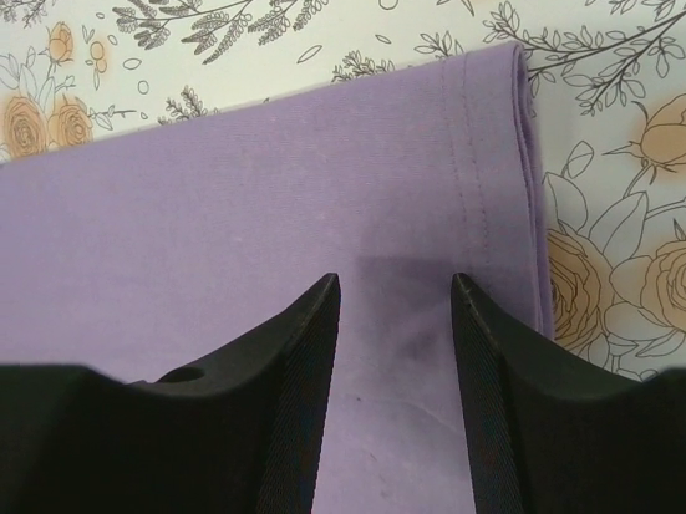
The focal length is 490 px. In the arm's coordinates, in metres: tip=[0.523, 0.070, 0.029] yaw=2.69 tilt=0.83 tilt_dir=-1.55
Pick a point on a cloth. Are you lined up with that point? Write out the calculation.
Cloth: at (153, 243)
Spot straight below the gripper: (414, 272)
Gap right in the picture ≈ -0.128 m
Gap up in the picture ≈ -0.003 m
Picture right, in the arm's axes = (cos(yaw), sin(yaw)) = (cos(2.69), sin(2.69)) = (-0.900, 0.436)
Picture up, in the arm's axes = (-sin(yaw), cos(yaw)) = (-0.436, -0.900)
Move = gap right × picture right + gap up × picture up = -0.128 × (-0.900, 0.436) + (-0.003) × (-0.436, -0.900) = (0.117, -0.053) m
New position = tip + move = (0.523, 0.070) + (0.117, -0.053) = (0.640, 0.017) m
Length of the move = √(0.117² + (-0.053)²) = 0.128 m
Lined up (within 0.02 m)? 0.128 ≥ 0.02, so no
